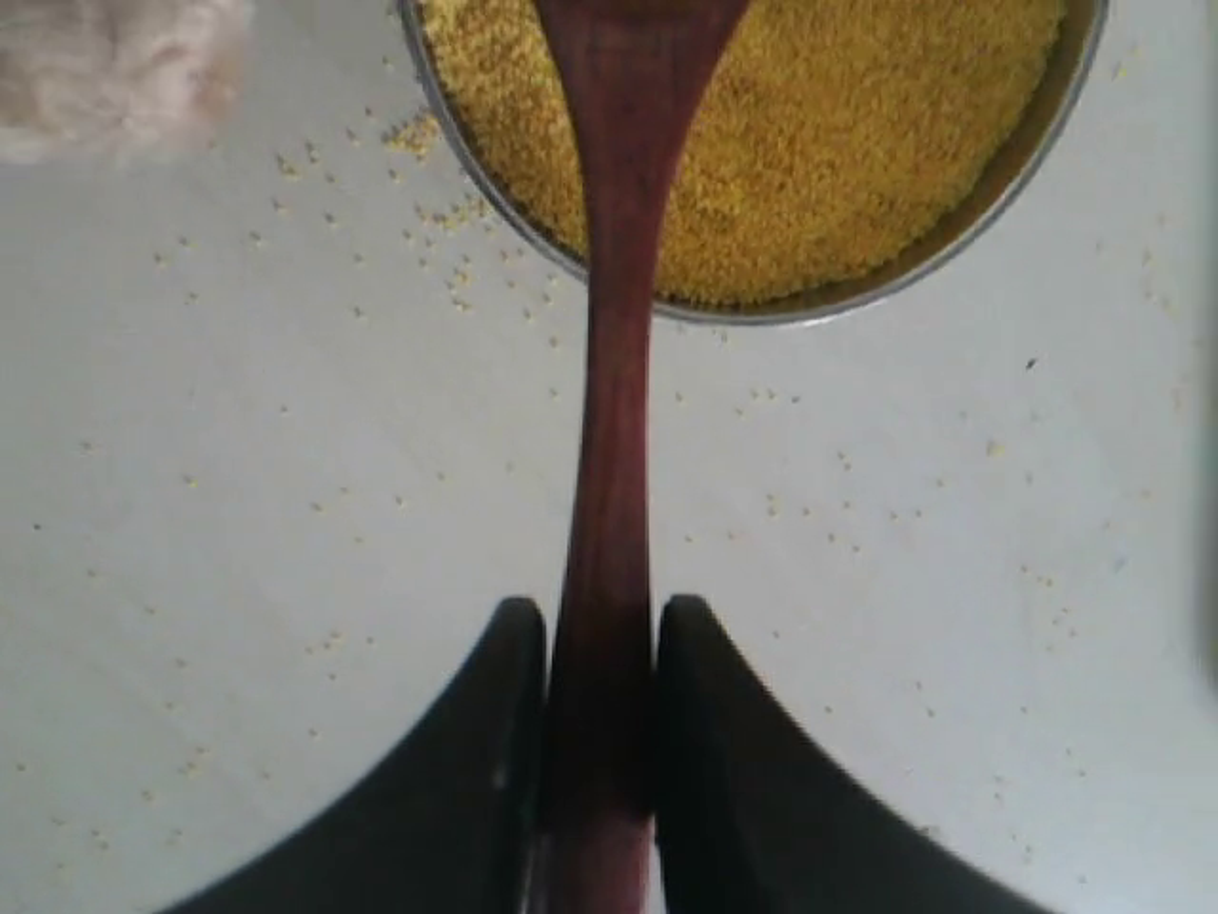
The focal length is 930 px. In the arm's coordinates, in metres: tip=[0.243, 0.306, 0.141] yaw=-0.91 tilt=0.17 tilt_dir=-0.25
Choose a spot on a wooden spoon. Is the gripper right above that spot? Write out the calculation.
Wooden spoon: at (636, 61)
Going straight down, the gripper lands at: (600, 665)
Error right in the picture ~ 0.004 m
Error up in the picture ~ 0.073 m
Picture right, in the arm's axes = (cos(yaw), sin(yaw)) = (cos(-0.91), sin(-0.91)) = (0.614, -0.790)
Picture up, in the arm's axes = (-sin(yaw), cos(yaw)) = (0.790, 0.614)
Move = error right * picture right + error up * picture up = 0.004 * (0.614, -0.790) + 0.073 * (0.790, 0.614) = (0.060, 0.042) m
Goal = tip + move = (0.243, 0.306) + (0.060, 0.042) = (0.303, 0.348) m
Distance to move = sqrt(0.060**2 + 0.042**2) = 0.073 m
Lined up (within 0.02 m)? 0.073 >= 0.02, so no
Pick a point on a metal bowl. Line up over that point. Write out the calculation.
Metal bowl: at (1017, 160)
Going straight down, the gripper lands at: (600, 665)
Error right in the picture ~ 0.100 m
Error up in the picture ~ 0.065 m
Picture right, in the arm's axes = (cos(yaw), sin(yaw)) = (cos(-0.91), sin(-0.91)) = (0.614, -0.790)
Picture up, in the arm's axes = (-sin(yaw), cos(yaw)) = (0.790, 0.614)
Move = error right * picture right + error up * picture up = 0.100 * (0.614, -0.790) + 0.065 * (0.790, 0.614) = (0.113, -0.039) m
Goal = tip + move = (0.243, 0.306) + (0.113, -0.039) = (0.356, 0.267) m
Distance to move = sqrt(0.113**2 + (-0.039)**2) = 0.120 m
Lined up to begin with (within 0.02 m)? 0.120 >= 0.02, so no
